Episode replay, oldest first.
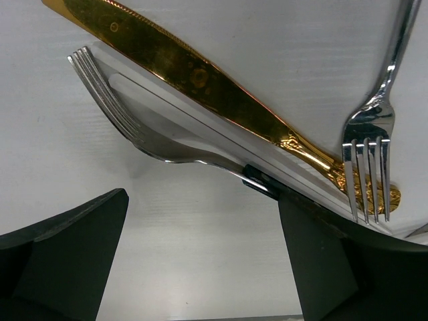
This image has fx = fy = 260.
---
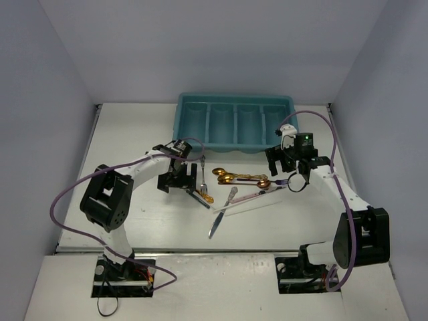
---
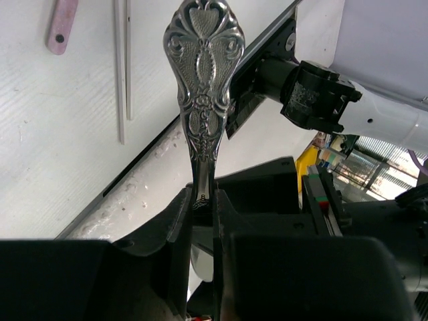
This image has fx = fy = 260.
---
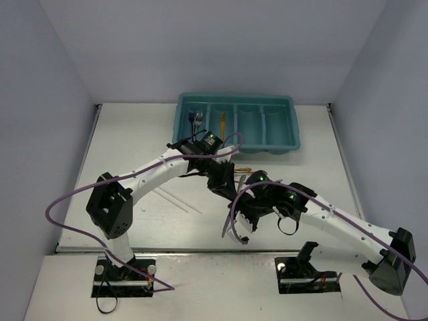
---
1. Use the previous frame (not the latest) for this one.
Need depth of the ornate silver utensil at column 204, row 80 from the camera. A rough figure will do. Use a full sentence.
In camera coordinates, the ornate silver utensil at column 204, row 80 has a depth of 9 cm.
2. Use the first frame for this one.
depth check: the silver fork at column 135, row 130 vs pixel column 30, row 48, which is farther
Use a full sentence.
Comparing how far the silver fork at column 135, row 130 and pixel column 30, row 48 are from the camera, the farther is the silver fork at column 135, row 130.
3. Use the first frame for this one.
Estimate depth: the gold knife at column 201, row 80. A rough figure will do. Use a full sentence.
Looking through the camera, the gold knife at column 201, row 80 is about 12 cm away.
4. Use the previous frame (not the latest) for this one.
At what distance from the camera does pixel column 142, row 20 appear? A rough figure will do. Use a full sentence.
The camera depth at pixel column 142, row 20 is 23 cm.
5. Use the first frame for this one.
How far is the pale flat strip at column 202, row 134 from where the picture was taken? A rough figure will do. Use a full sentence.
From where the picture was taken, the pale flat strip at column 202, row 134 is about 14 cm away.
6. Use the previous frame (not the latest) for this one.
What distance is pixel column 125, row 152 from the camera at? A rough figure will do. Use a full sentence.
Pixel column 125, row 152 has a depth from the camera of 30 cm.
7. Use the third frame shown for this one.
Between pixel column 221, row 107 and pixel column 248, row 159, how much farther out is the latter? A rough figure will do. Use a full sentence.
Taking pixel column 221, row 107 as the reference, pixel column 248, row 159 is farther away by 50 cm.
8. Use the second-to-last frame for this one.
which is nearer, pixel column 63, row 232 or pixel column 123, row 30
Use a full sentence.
Between pixel column 63, row 232 and pixel column 123, row 30, the lens is nearest to pixel column 123, row 30.
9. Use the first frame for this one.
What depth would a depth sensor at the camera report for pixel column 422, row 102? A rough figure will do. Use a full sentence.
Pixel column 422, row 102 is at a depth of 13 cm.
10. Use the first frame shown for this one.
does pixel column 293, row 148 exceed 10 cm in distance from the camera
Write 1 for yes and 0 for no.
1
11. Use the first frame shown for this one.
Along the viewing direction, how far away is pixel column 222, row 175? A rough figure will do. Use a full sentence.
Pixel column 222, row 175 has a depth from the camera of 16 cm.
